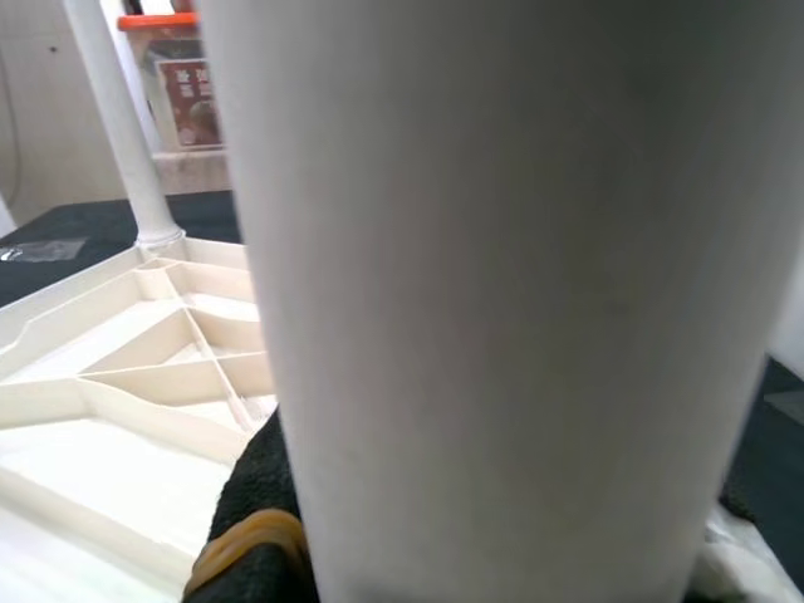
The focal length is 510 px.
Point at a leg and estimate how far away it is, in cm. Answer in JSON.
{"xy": [503, 277], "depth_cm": 4.7}
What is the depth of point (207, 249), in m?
0.404
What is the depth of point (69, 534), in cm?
20.6
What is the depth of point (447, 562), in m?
0.062
